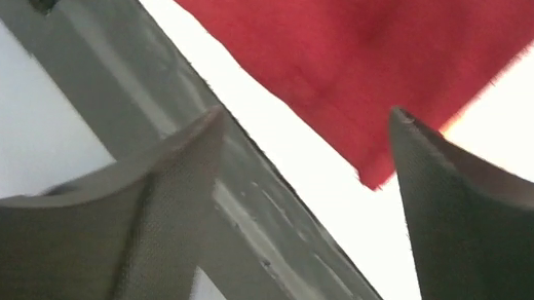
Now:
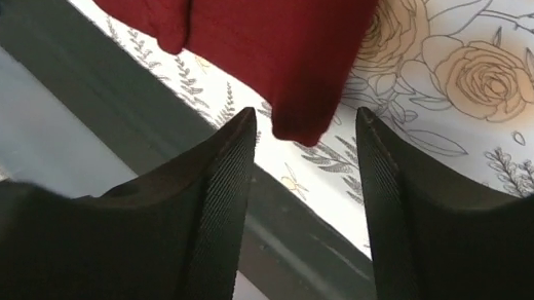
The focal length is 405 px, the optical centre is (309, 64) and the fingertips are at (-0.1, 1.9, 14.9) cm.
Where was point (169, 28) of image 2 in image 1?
[304, 102]
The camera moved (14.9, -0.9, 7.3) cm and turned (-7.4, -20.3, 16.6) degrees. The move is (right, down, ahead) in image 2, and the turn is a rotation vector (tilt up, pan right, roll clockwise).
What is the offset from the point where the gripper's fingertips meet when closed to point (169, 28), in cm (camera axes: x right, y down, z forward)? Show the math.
In image 1: (304, 102)
Lens distortion: small
With the camera's turn undone = (304, 102) rotated by (7.4, 20.3, -16.6) degrees = (455, 29)
Parallax in x = 455 - 169 = 286 px
Pixels from centre = 455 - 309 = 146 px
Depth = (focal length × move right - pixels from centre × move ahead) / parallax = (405 × 14.9 - 146 × 7.3) / 286 = (6034.5 - 1065.8) / 286 = 4968.7 / 286 = 17.4 cm
Right of the camera = (x - centre x) × depth / focal length = (169 - 309) × 17.4 / 405 = -6.0 cm
Down from the camera = (y - centre y) × depth / focal length = (28 - 64) × 17.4 / 405 = -1.5 cm
From the fingertips = (right, down, depth) - fingertips = (-6.0, -1.5, 17.4) - (-0.1, 1.9, 14.9) = (-5.9, -3.4, 2.5) cm
If I closed now, would that point be between the fingertips? no
